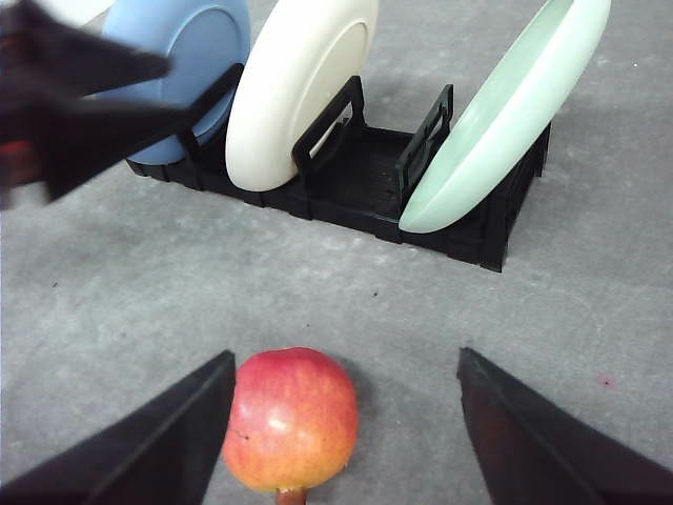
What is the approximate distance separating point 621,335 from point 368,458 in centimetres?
17.5

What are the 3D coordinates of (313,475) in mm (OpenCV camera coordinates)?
(-16, 113, 242)

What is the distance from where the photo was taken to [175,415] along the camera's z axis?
9.0 centimetres

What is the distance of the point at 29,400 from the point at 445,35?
556 mm

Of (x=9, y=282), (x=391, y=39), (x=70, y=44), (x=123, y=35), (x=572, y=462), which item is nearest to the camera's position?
(x=572, y=462)

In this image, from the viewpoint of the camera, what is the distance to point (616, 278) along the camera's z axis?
1.067 feet

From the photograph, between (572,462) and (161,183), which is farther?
(161,183)

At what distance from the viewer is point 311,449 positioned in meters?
0.237

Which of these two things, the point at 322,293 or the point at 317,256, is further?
the point at 317,256

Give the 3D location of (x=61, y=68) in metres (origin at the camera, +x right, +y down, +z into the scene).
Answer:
(-0.162, -0.104, 0.271)

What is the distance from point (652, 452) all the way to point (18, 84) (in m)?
0.368

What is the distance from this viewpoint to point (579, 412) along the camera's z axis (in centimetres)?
27.6

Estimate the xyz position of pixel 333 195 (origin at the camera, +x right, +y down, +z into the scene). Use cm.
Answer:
(-1.1, -5.0, 42.3)

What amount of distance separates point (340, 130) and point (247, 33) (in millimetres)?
131

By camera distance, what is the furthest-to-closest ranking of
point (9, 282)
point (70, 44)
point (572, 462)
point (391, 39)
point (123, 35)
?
point (391, 39) > point (9, 282) > point (123, 35) > point (70, 44) > point (572, 462)

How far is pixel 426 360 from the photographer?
0.316 m

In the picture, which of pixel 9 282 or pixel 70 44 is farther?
pixel 9 282

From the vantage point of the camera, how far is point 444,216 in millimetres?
276

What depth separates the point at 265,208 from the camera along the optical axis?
44.2 cm

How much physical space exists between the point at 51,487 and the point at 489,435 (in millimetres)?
81

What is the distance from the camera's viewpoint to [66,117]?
8.77 inches

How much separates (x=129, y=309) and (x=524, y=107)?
33.4 cm

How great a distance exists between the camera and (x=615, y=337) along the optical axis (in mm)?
300
